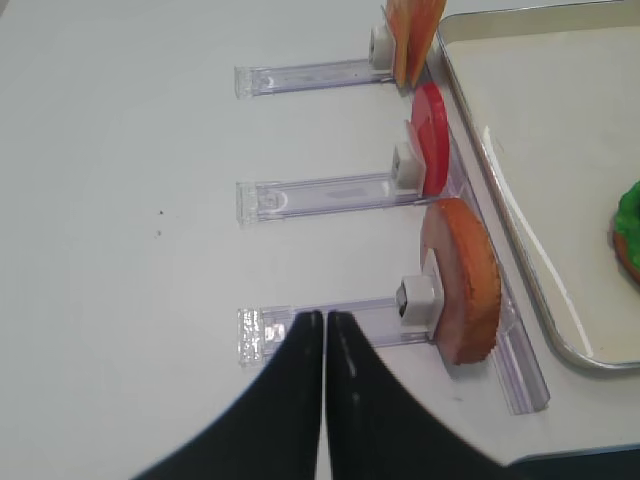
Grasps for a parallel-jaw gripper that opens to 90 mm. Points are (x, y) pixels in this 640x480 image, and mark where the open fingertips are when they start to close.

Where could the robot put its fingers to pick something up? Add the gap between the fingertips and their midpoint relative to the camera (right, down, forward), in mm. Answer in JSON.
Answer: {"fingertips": [[397, 261], [534, 294]], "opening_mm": 75, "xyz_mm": [80, 33, 274]}

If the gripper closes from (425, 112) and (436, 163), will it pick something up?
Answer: No

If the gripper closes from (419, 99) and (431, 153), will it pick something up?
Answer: No

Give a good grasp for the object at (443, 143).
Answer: [[396, 137], [461, 126]]

